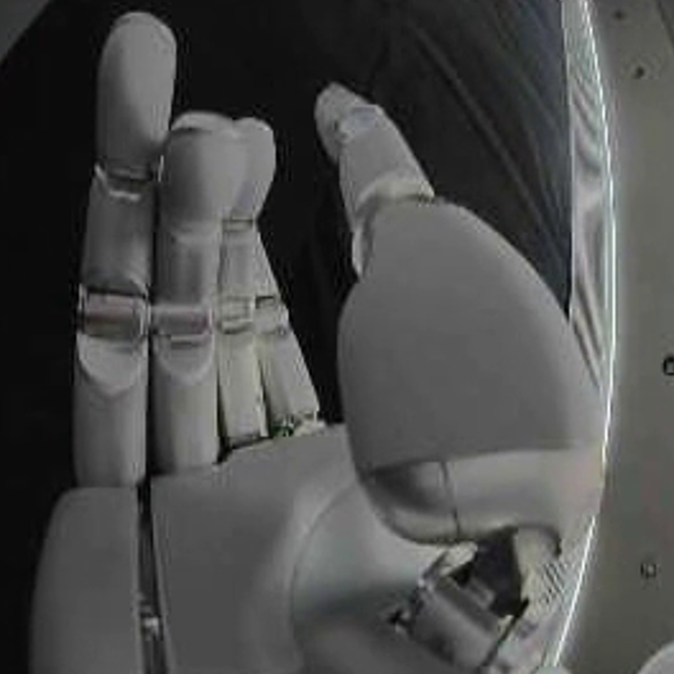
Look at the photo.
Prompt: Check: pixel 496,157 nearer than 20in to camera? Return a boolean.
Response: false

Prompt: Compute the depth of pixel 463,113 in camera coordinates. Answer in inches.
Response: roughly 38in

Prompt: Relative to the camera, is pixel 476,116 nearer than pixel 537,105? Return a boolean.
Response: true

